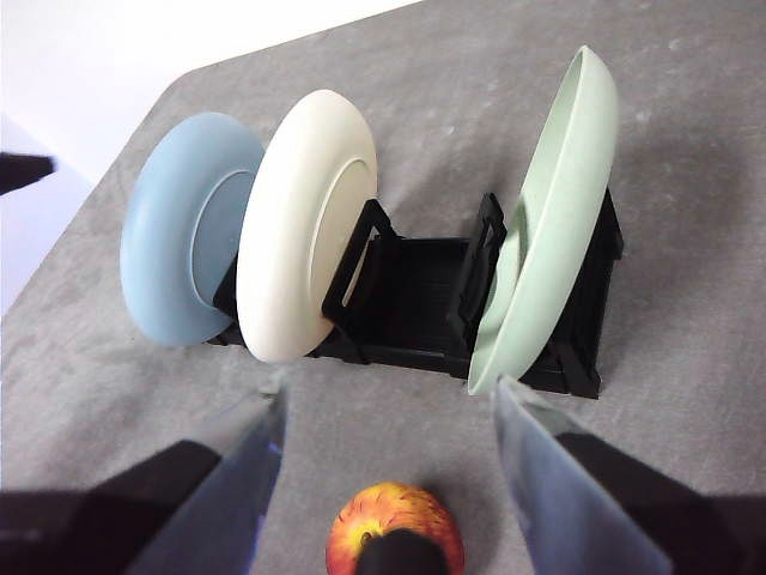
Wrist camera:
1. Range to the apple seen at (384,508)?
Depth: 29.4 cm.
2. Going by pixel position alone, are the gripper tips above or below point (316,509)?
In the photo, the gripper tips are above point (316,509).
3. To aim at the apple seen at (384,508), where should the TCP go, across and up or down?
Just 0.4 cm left and 14.6 cm down.
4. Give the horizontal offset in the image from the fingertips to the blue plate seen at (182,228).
15.2 cm left, more or less.
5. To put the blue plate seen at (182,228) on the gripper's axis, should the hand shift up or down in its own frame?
It's down in the gripper's frame.
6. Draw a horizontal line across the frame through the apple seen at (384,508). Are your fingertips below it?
No.
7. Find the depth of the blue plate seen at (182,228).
About 39.3 cm from the camera.
